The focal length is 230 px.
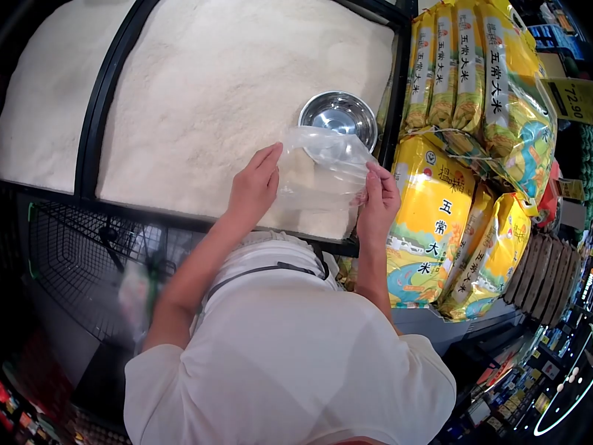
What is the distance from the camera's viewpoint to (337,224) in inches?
26.16

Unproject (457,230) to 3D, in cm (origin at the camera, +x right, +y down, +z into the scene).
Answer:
(47.1, 2.0, 55.0)

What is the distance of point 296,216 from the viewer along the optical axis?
61.1cm

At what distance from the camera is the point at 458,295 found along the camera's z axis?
0.581 m

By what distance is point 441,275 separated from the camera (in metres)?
0.578

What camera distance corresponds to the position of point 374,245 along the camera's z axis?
1.185 feet

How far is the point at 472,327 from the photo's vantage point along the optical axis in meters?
2.350

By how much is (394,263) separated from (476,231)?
35.1 cm

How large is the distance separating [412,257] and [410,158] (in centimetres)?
25.3

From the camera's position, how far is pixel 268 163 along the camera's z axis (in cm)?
35.5

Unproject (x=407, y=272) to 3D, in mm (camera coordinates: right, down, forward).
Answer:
(294, 129, 542)

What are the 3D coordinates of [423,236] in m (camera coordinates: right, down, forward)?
(0.326, 0.033, 0.524)

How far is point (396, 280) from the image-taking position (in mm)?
540

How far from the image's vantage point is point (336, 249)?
58.4cm

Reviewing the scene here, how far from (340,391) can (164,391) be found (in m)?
0.160
